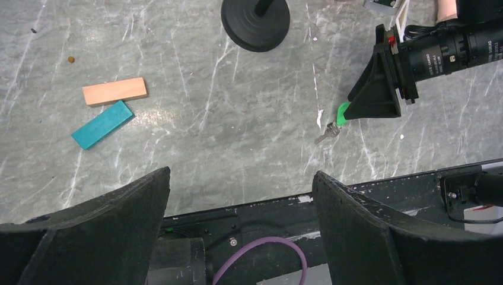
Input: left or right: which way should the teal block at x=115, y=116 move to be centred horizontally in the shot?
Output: Right.
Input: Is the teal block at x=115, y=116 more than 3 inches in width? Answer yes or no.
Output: No.
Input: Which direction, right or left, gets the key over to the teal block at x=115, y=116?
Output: Left.
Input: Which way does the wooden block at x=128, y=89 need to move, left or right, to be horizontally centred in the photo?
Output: Right.
